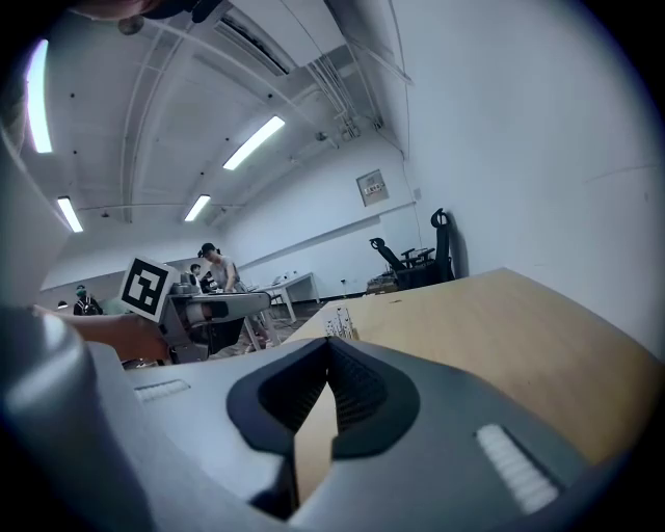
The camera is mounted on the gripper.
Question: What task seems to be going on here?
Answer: A gripper seems to be pointed towards some small metallic items on a table, but the exact task isn't clear.

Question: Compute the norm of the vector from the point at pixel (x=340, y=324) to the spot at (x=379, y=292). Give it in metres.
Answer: about 2.17 meters

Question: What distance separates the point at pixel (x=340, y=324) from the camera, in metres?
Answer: about 0.47 meters

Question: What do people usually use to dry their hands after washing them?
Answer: A towel.

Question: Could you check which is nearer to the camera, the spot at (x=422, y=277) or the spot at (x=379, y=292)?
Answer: the spot at (x=422, y=277)

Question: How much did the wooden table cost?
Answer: Can't tell from the photo.

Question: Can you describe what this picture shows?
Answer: A wide-angle view over a gripper with black jaws at a wooden table in a white room, with office chairs, people in the background and a second device carrying a black-and-white square marker.

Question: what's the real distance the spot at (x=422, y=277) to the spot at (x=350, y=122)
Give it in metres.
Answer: about 2.51 meters

